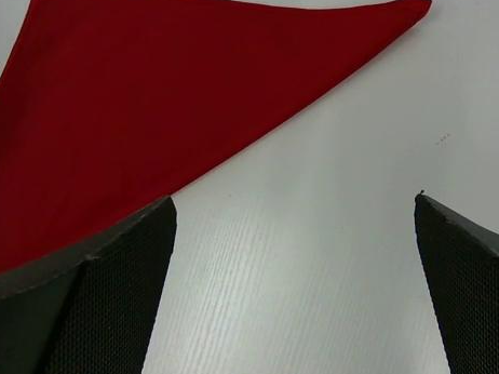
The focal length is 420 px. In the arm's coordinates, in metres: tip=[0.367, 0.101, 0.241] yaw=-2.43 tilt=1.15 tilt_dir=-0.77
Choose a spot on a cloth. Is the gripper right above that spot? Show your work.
Cloth: at (131, 90)
Where the gripper would land: (347, 236)
Offset right in the image ~ -0.221 m
Offset up in the image ~ 0.152 m
Image right, in the arm's axes = (cos(yaw), sin(yaw)) = (cos(-2.43), sin(-2.43)) = (-0.757, -0.653)
Image up, in the arm's axes = (-sin(yaw), cos(yaw)) = (0.653, -0.757)
Move = offset right * image right + offset up * image up = -0.221 * (-0.757, -0.653) + 0.152 * (0.653, -0.757) = (0.267, 0.029) m
New position = tip + move = (0.367, 0.101) + (0.267, 0.029) = (0.634, 0.130) m
Distance to move = sqrt(0.267**2 + 0.029**2) = 0.269 m
Lined up (within 0.02 m)? 0.269 >= 0.02, so no
